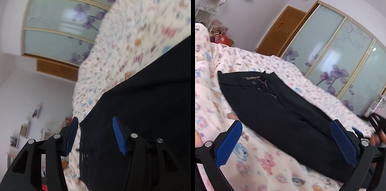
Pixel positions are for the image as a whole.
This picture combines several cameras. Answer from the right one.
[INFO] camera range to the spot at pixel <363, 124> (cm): 107.7
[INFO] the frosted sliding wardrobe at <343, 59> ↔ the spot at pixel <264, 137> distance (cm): 236.8
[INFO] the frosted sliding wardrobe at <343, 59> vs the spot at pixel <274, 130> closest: spot at pixel <274, 130>
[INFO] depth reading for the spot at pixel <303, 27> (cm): 214.2
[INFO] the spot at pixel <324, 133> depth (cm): 37.7
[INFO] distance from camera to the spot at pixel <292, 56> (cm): 235.6
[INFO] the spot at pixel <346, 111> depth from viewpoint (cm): 115.5
